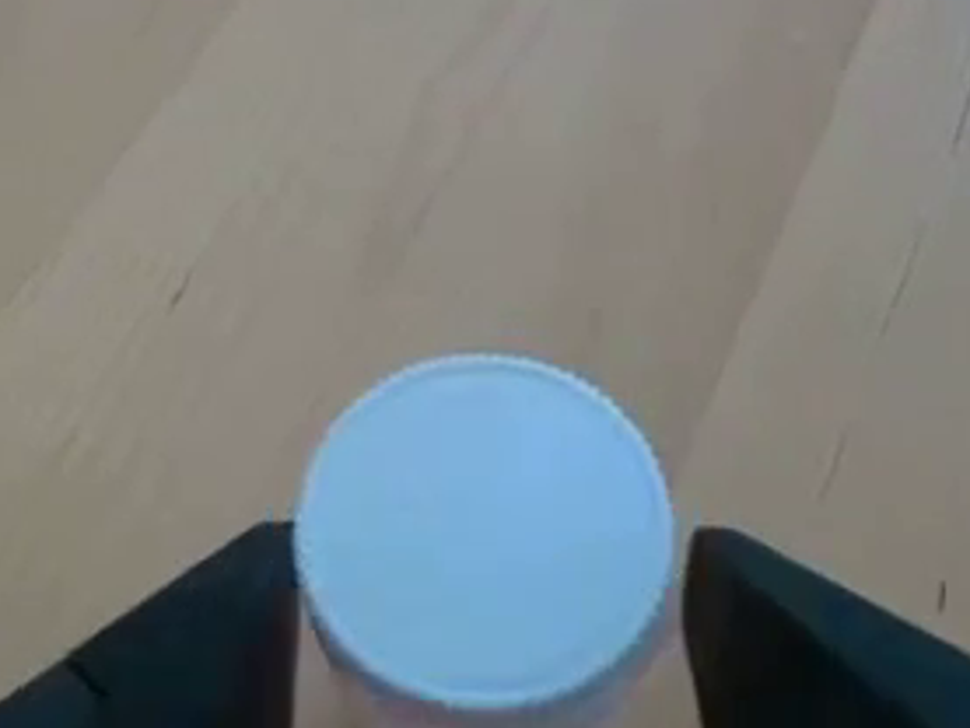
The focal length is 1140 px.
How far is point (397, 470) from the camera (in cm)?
8.1
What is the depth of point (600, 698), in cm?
7.8
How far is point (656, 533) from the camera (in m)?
0.079
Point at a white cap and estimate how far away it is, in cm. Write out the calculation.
Position in the image: (481, 533)
Edges: (295, 533), (674, 533)
Apparent size = 674 − 295 = 379 px
Real size ≈ 2.6 cm
Distance from the camera = focal length × real size ÷ apparent size = 1140 × 2.6 ÷ 379 = 7.8 cm
